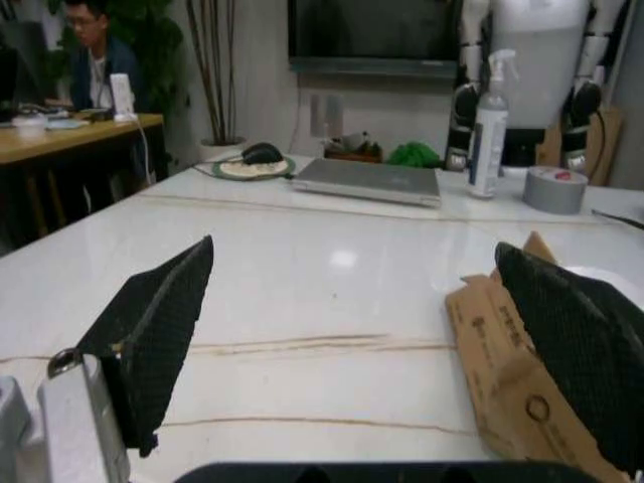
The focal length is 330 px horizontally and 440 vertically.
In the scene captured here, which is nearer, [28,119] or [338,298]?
[338,298]

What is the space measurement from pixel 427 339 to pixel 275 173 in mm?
544

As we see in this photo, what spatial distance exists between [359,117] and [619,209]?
78.49 inches

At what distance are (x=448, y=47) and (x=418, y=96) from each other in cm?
31.2

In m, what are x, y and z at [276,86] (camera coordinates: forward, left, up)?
(2.580, 0.342, 0.942)

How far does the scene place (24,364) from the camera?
12.33 inches

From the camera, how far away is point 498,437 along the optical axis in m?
0.230

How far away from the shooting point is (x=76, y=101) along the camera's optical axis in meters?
2.099

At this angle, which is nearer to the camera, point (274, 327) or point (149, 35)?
point (274, 327)

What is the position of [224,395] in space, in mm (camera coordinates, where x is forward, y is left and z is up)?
(288, 84, -101)

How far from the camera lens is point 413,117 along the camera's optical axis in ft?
7.961

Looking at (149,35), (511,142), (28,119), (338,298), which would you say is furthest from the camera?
(149,35)

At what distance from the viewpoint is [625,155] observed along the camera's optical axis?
5.942ft

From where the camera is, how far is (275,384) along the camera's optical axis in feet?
0.984

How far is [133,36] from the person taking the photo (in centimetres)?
223.1

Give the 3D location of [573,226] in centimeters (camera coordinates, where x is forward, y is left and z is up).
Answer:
(58.3, -46.1, 2.3)

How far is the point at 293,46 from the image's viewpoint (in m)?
2.356

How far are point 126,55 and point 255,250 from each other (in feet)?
6.721

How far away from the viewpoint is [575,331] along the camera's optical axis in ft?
0.273

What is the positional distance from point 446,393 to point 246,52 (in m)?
2.696

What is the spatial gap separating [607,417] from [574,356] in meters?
0.012

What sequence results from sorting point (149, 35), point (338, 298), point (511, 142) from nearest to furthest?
point (338, 298), point (511, 142), point (149, 35)

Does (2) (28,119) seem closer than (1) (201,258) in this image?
No
